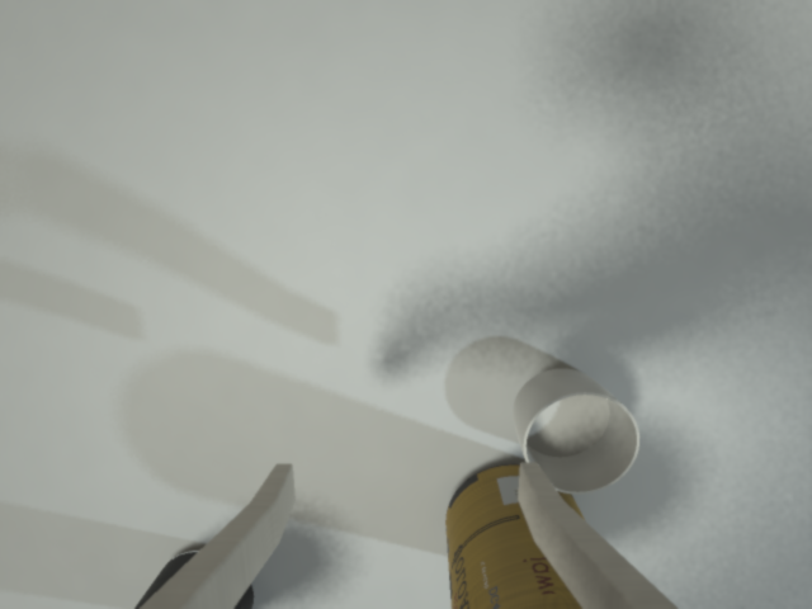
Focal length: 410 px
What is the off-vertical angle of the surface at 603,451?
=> 3°
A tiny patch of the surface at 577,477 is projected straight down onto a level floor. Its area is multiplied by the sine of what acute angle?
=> 1°
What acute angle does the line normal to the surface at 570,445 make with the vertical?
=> 0°
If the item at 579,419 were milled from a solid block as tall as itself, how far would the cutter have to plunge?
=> 24mm
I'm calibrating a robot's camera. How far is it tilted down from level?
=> 76°
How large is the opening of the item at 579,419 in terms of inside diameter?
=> 45mm
